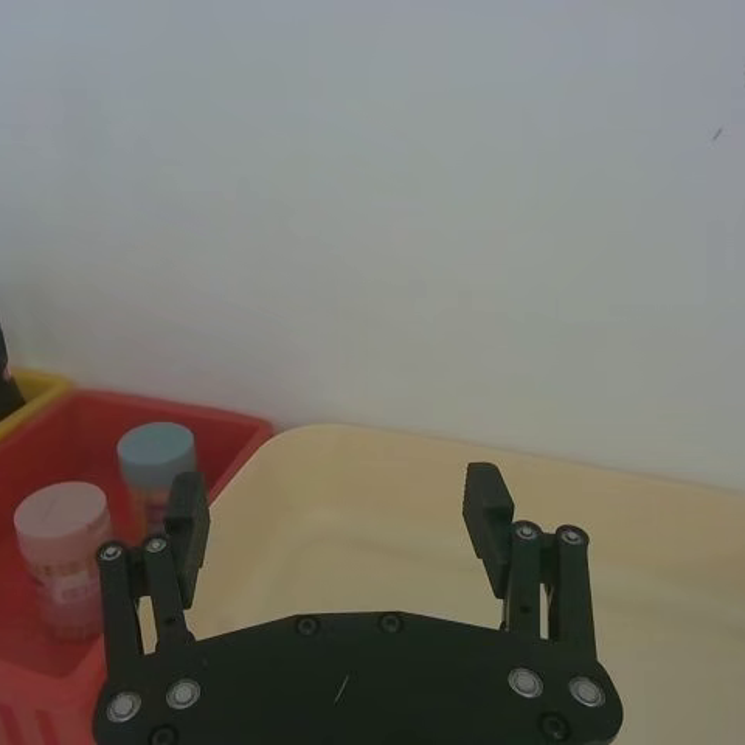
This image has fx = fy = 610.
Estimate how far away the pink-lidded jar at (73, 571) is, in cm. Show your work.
Actual span ~ 9.2 cm
Endpoints: (53, 484), (89, 637)
Span in pixels = sqrt((89 - 53)**2 + (637 - 484)**2) = 157 px
Distance = focal length * actual span / span in pixels = 610 * 9.2 / 157 = 35.7 cm
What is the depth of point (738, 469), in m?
0.361
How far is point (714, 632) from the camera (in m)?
0.353
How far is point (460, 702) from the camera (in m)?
0.100
